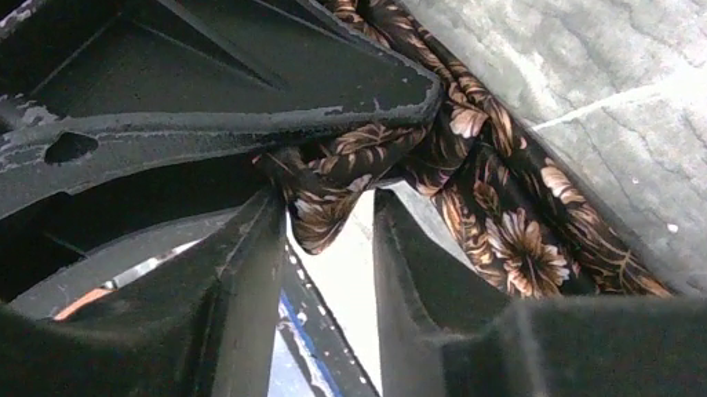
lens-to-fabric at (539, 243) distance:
128 mm
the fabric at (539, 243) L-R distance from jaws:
Right 46 mm
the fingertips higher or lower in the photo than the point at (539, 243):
Higher
